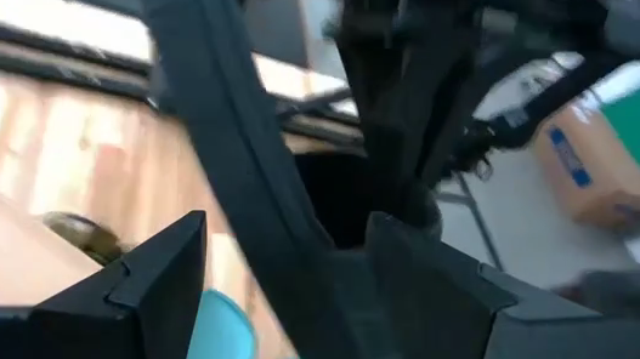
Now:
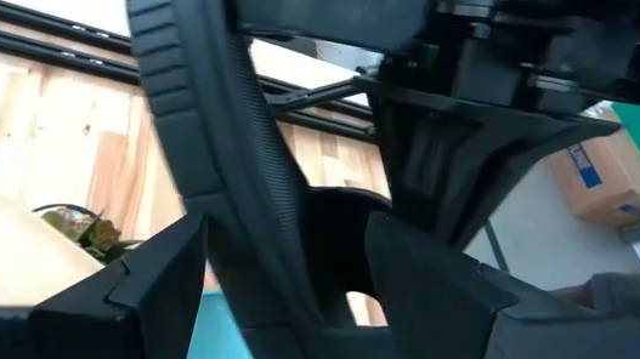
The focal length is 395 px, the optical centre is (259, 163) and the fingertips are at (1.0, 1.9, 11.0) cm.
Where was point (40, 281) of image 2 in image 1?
[44, 283]
